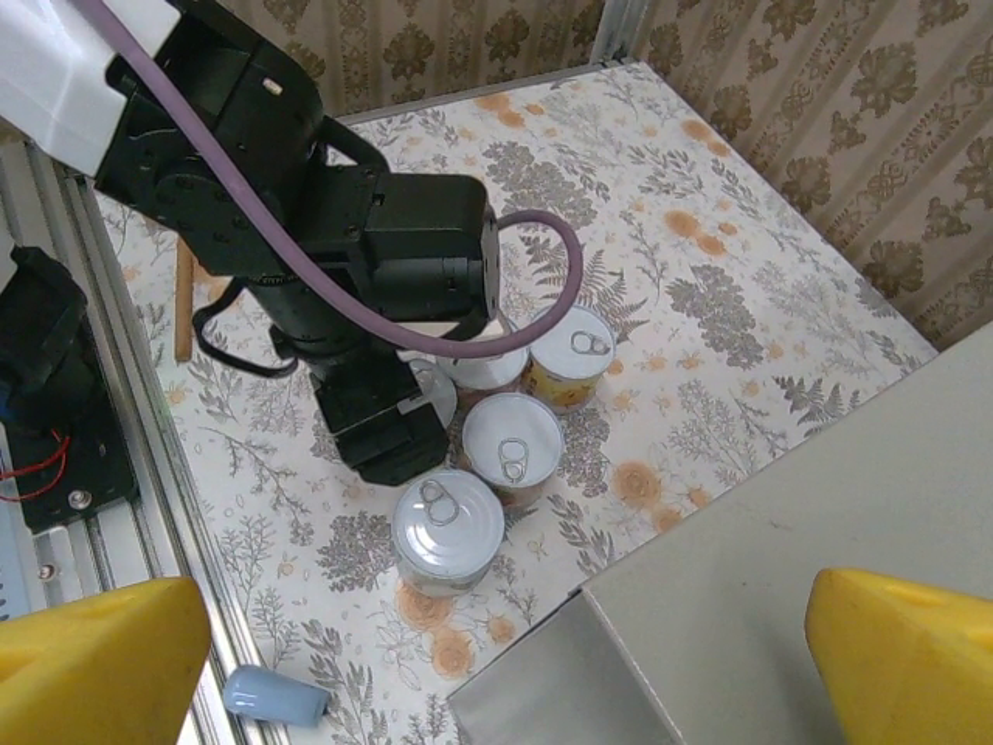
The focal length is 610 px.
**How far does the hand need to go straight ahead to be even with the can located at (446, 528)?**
0.252 m

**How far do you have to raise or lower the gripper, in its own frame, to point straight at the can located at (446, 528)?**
down 0.193 m

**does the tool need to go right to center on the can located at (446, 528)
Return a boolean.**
false

